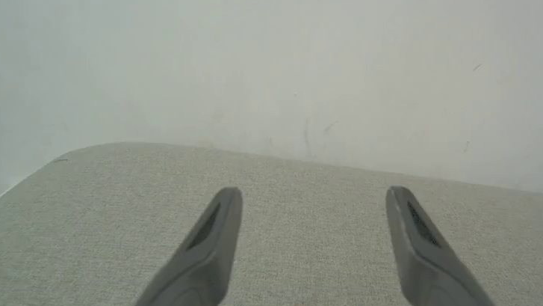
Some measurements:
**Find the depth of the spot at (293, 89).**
55.9cm

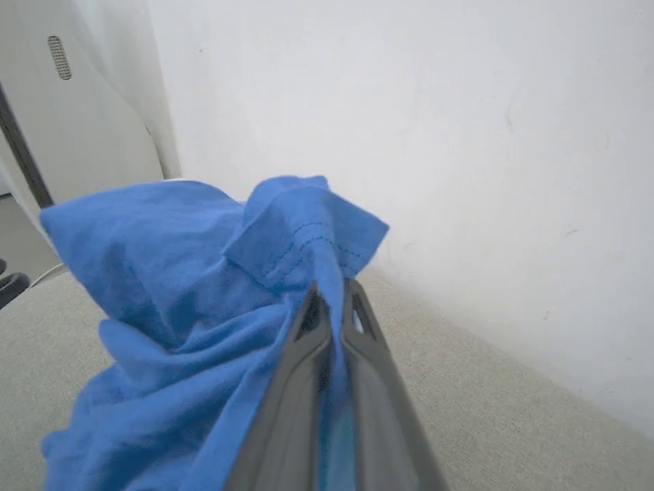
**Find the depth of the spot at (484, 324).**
53.6cm

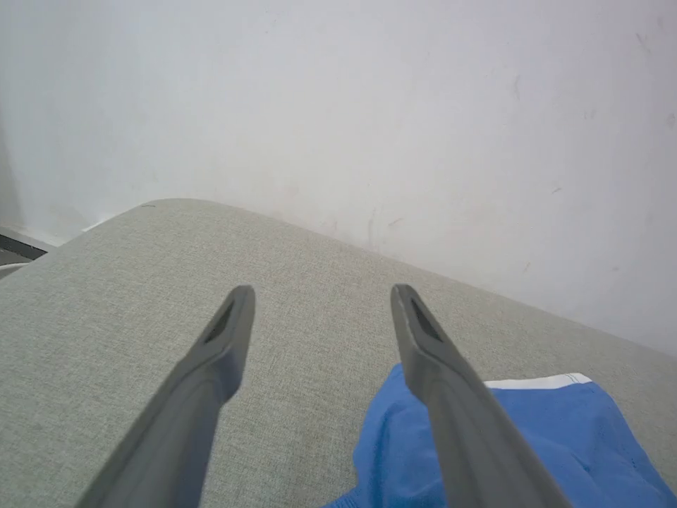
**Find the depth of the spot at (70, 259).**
30.0cm

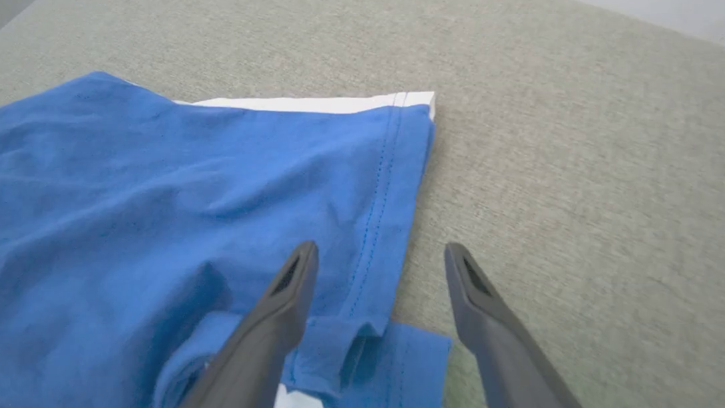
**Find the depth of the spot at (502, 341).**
7.0cm

